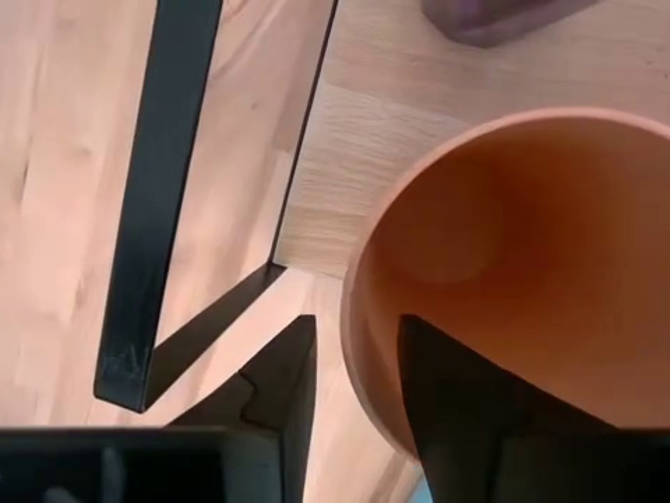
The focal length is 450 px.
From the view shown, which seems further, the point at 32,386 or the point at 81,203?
the point at 32,386

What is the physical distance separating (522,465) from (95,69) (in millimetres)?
279

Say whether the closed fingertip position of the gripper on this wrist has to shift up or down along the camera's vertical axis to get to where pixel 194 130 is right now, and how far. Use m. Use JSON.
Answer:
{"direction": "up", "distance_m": 0.040}

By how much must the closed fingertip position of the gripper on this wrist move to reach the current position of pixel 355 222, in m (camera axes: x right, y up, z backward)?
(0.002, 0.032, -0.099)

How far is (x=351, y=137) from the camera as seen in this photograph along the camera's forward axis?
0.20 m

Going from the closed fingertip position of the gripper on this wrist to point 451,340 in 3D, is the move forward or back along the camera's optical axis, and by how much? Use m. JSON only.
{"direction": "back", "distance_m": 0.018}

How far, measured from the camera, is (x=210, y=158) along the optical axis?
254 mm

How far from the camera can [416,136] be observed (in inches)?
7.88

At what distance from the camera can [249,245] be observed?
0.26 meters

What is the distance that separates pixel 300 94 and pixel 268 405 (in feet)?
0.68

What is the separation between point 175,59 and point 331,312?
0.21 m

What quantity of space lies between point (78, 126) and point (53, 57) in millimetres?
39

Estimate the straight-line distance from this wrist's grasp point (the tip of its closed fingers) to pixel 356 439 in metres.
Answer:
0.20

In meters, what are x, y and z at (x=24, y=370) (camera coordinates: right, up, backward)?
(-0.209, -0.080, -0.295)

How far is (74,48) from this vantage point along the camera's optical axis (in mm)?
246

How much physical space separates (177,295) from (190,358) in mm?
171

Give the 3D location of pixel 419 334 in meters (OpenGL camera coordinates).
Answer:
(0.018, -0.017, -0.095)

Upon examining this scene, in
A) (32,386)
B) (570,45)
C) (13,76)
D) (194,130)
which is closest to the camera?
(194,130)

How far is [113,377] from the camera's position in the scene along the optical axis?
0.290ft

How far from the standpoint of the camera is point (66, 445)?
3.5 cm

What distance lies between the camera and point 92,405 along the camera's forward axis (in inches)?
11.66

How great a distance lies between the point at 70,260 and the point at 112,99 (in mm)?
102

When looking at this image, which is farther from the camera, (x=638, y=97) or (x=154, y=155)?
(x=638, y=97)

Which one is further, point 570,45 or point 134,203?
point 570,45

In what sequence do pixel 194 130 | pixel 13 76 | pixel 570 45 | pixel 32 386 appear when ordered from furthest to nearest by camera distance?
pixel 32 386
pixel 13 76
pixel 570 45
pixel 194 130

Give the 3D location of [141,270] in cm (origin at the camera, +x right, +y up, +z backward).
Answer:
(-3.6, -0.4, -8.3)

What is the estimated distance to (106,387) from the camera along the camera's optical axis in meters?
0.09
